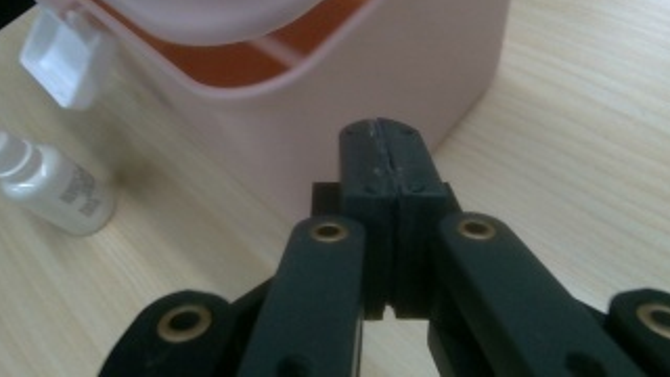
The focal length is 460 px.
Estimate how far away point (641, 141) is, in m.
0.22
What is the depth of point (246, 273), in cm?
22.1
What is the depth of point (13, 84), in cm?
33.6
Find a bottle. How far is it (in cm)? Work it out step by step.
Pixel: (55, 189)
Endpoints: (19, 201), (53, 146)
Span in the image = sqrt((53 - 19)^2 + (201 - 146)^2) = 65 px
Physical span ≈ 2.9 cm
Depth = focal length * physical span / span in the image = 460 * 2.9 / 65 = 20.5 cm
